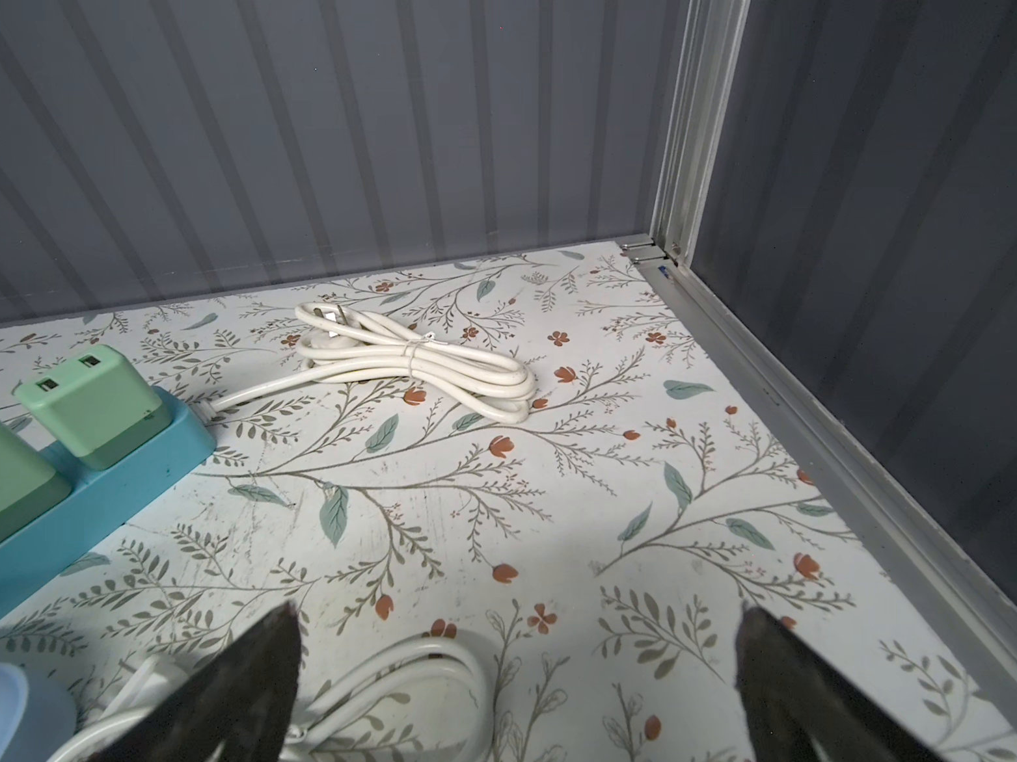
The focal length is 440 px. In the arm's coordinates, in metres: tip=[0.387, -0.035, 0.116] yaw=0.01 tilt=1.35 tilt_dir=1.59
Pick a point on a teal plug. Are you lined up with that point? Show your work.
Teal plug: pixel (93, 402)
Where the gripper would land if lowered straight down: (519, 760)
Error right in the image: about -0.205 m
Error up in the image: about 0.117 m
Image right, in the arm's axes = (cos(yaw), sin(yaw)) = (cos(0.01), sin(0.01)) = (1.000, 0.010)
Image up, in the arm's axes = (-sin(yaw), cos(yaw)) = (-0.010, 1.000)
Move = error right * image right + error up * image up = -0.205 * (1.000, 0.010) + 0.117 * (-0.010, 1.000) = (-0.206, 0.115) m
Goal = tip + move = (0.387, -0.035) + (-0.206, 0.115) = (0.181, 0.080) m
Length of the move = sqrt((-0.206)^2 + 0.115^2) = 0.236 m
Lined up (within 0.02 m)? 0.236 >= 0.02, so no
